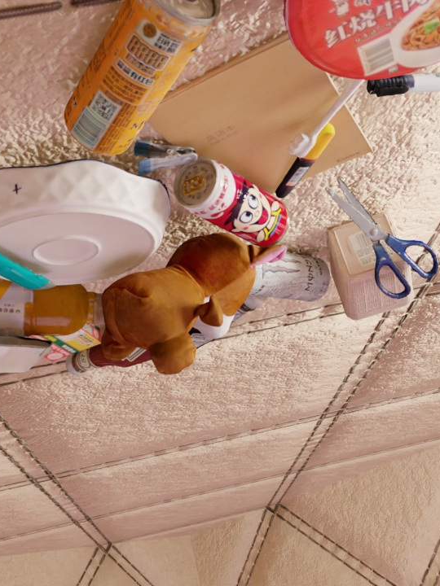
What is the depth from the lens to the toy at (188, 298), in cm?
79.1
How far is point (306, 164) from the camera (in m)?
0.715
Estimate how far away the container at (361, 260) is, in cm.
92.2
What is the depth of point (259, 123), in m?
0.678
